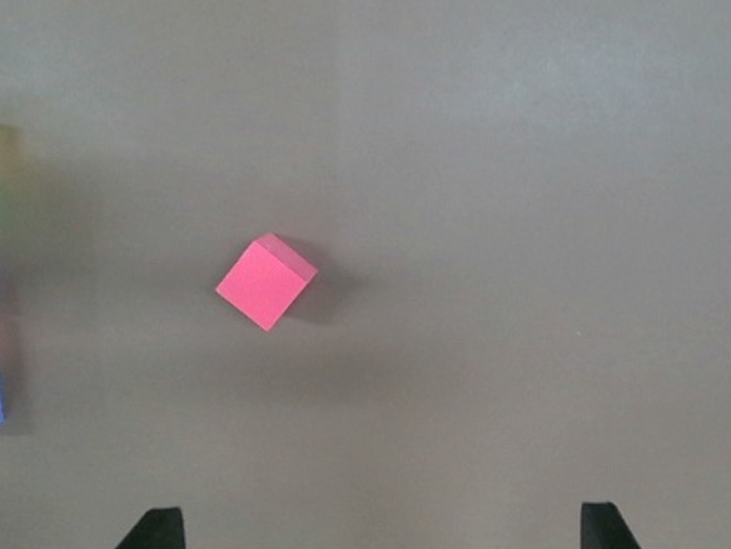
Depth comparison between the spot at pixel (x=191, y=532) and the red cube @ (x=266, y=282): which is farther?

The spot at pixel (x=191, y=532).

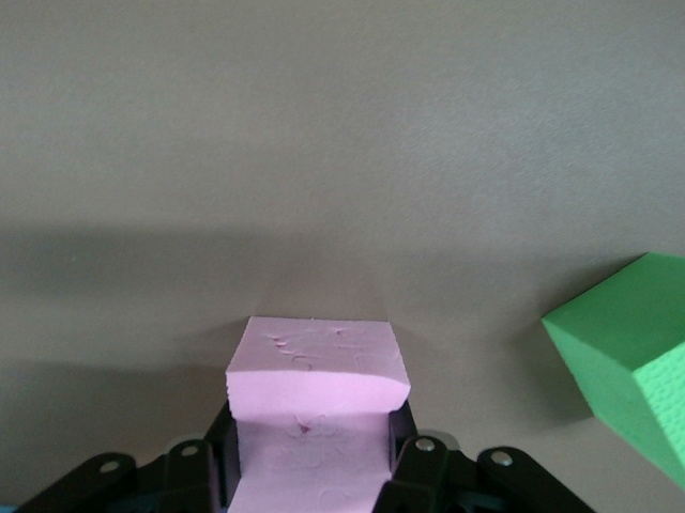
Depth comparison between the pale pink matte foam cube @ (x=317, y=389) and the spot at pixel (x=214, y=245): which is farther?

The spot at pixel (x=214, y=245).

